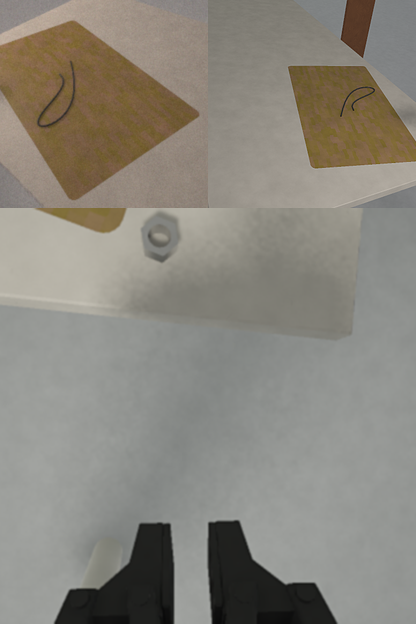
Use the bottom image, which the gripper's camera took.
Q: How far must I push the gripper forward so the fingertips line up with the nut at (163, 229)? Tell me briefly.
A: The nut at (163, 229) is 24.2 cm ahead.
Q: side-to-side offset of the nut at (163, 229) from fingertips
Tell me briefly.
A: 1.3 cm to the left or so.
